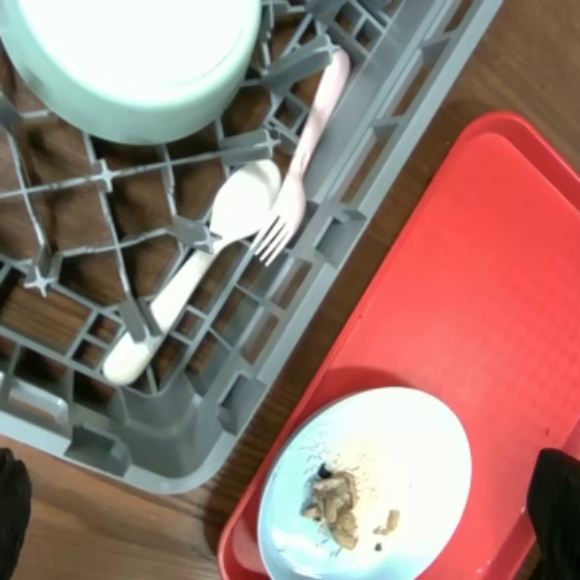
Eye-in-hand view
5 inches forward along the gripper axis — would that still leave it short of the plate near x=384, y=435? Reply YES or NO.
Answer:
YES
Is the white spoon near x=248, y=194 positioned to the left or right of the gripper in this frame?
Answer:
Left
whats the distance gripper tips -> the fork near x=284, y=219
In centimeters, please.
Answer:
20.1 centimeters
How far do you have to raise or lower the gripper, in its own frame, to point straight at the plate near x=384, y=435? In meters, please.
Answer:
Down: 0.205 meters
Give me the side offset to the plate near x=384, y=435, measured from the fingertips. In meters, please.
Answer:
Right: 0.080 meters
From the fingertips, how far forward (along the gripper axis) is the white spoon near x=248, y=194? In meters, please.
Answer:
0.223 meters
